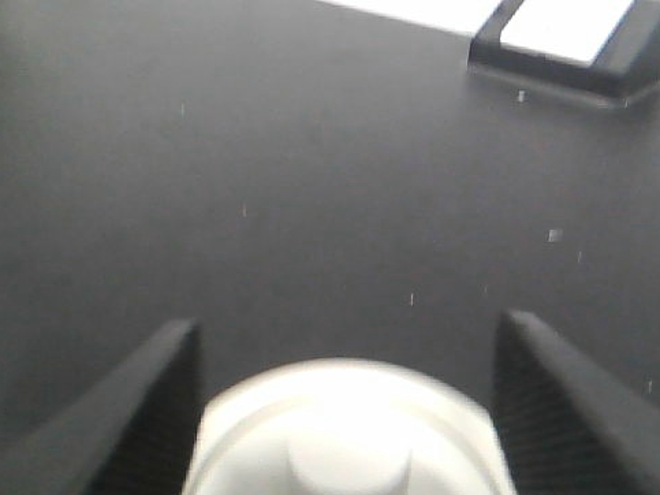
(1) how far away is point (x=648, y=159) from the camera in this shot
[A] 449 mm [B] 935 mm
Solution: A
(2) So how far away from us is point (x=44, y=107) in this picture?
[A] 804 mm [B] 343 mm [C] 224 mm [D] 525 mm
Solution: D
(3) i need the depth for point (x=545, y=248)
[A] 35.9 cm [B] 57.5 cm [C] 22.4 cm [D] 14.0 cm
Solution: A
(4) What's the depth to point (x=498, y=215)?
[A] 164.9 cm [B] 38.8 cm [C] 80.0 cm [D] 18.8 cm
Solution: B
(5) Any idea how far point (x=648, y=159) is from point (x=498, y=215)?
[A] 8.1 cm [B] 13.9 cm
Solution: B
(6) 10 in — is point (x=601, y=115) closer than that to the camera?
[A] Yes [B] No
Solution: B
